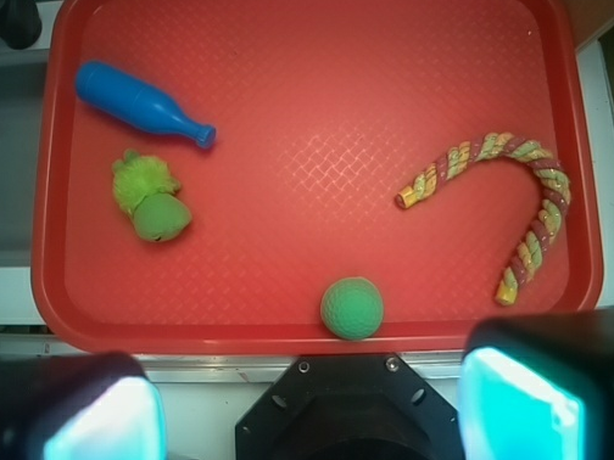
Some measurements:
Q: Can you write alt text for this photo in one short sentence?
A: A red tray holds a blue bottle, a fuzzy green toy, a green ball and a curved piece of rope.
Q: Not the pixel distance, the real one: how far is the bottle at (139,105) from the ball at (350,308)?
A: approx 21.6 cm
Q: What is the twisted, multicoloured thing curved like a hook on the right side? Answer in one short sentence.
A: It is a short piece of twisted rope.
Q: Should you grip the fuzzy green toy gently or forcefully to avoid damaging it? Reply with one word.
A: Gently
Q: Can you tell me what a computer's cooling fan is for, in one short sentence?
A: It moves air over hot parts so that the computer doesn't overheat.
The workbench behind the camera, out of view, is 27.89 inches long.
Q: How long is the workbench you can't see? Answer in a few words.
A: 27.89 inches
